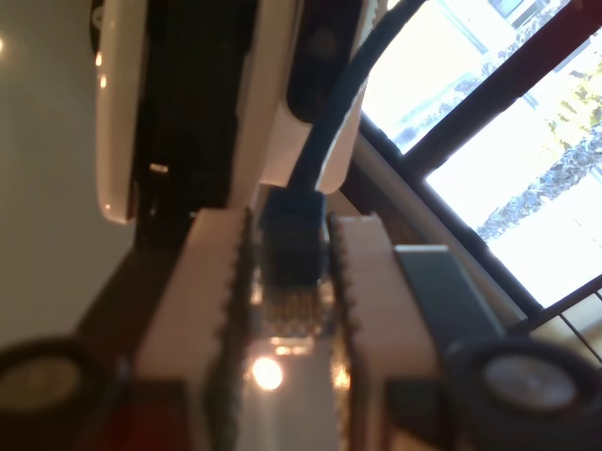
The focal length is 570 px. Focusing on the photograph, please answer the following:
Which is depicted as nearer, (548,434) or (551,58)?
(548,434)

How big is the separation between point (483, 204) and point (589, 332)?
30.47 inches

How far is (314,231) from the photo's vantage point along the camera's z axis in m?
0.115

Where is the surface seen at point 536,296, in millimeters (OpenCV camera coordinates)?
(934, 264, 2267)

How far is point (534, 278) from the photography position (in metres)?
2.350

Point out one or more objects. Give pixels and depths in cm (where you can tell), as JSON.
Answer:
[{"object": "blue cable", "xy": [331, 123]}, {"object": "small plug", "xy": [293, 246], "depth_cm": 11.1}]

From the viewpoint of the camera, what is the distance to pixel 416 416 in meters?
0.066

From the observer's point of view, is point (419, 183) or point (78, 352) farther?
point (419, 183)

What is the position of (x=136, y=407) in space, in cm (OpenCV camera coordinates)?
(-1.9, 2.1, 6.7)

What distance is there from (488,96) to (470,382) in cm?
235.3

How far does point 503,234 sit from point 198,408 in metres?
2.729

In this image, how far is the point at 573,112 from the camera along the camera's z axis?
2981 millimetres

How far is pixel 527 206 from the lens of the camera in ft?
8.848

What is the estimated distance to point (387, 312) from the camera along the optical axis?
83 mm

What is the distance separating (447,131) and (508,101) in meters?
0.252

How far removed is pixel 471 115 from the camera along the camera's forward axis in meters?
2.285

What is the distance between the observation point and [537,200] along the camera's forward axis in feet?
8.943

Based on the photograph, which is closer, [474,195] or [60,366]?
[60,366]
